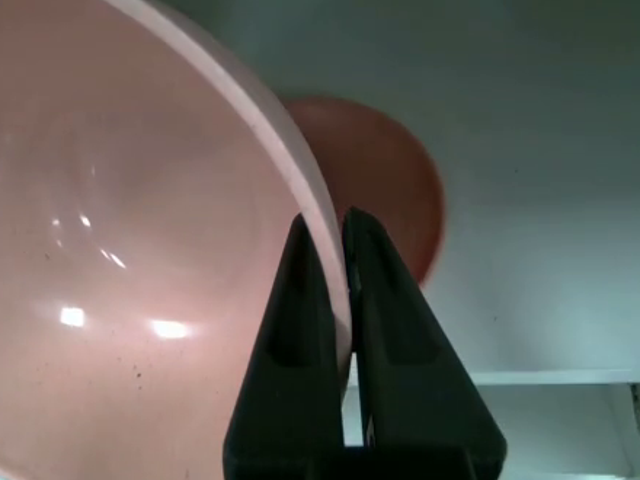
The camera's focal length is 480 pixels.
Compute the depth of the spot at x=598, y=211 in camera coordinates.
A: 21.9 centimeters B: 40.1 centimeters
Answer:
A: 21.9 centimeters
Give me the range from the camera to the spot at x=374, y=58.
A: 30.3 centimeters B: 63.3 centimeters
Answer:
A: 30.3 centimeters
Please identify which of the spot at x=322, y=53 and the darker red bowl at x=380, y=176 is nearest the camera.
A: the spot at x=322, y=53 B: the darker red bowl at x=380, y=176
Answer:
B: the darker red bowl at x=380, y=176
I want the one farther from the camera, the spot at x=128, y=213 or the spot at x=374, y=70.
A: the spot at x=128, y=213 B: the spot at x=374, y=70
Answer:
B: the spot at x=374, y=70
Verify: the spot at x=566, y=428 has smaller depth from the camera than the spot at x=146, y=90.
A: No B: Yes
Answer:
A: No
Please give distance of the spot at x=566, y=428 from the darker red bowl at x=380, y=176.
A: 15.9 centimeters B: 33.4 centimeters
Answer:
B: 33.4 centimeters
